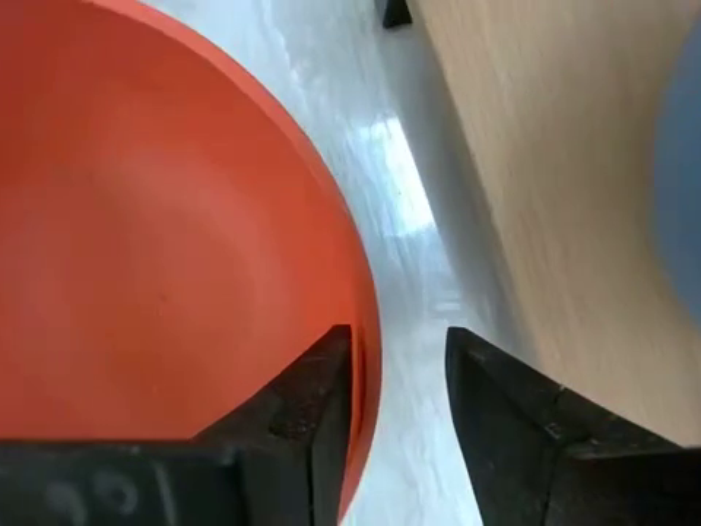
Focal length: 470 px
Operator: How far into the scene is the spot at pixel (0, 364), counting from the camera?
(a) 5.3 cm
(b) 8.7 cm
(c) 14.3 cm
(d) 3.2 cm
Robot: c
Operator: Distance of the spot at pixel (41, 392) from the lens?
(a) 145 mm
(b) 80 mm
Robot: a
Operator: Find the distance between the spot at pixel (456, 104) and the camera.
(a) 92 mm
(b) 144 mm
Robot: b
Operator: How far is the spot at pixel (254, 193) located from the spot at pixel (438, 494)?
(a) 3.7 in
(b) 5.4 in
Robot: b
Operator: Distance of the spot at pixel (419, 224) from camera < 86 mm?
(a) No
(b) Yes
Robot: a
